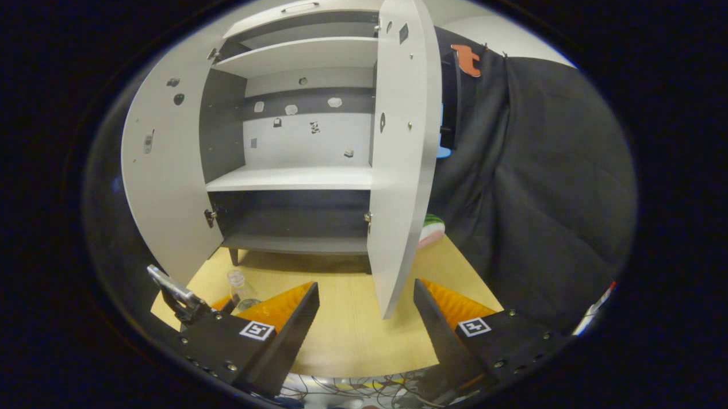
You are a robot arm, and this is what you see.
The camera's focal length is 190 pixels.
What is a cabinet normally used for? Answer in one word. Storage
How much farther off is the surface at (270, 166) than the table at (351, 336)? Approx. 232 mm.
Work out how far the surface at (481, 181) is from the camera's viewpoint. Approx. 802 mm.
How do the surface at (330, 300) and the surface at (326, 140) compare, which is closer to the camera? The surface at (330, 300).
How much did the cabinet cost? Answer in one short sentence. I can't tell the cabinet's price from the photo.
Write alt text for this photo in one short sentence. A fisheye view of a white and grey cabinet with its doors open, with gripper fingers in front of it.
